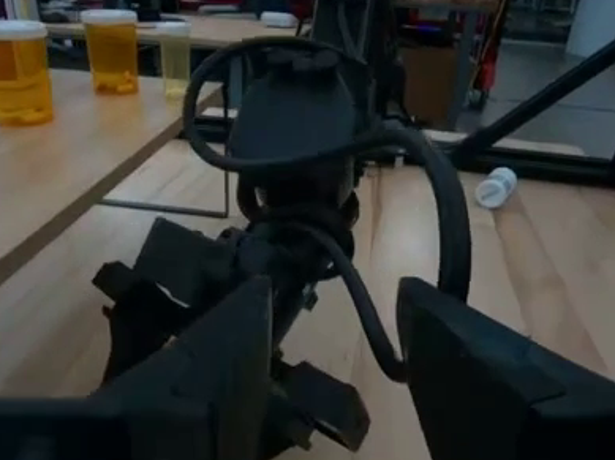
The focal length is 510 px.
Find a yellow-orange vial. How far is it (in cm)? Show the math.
Location: (13, 38)
Endpoints: (8, 20), (17, 126)
Size in pixels = sqrt((17 - 8)**2 + (126 - 20)**2) = 106 px
True size ~ 7.0 cm
Depth = focal length * true size / size in pixels = 510 * 7.0 / 106 = 33.7 cm
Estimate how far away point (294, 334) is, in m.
0.403
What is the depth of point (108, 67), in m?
0.440
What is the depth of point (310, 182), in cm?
25.5
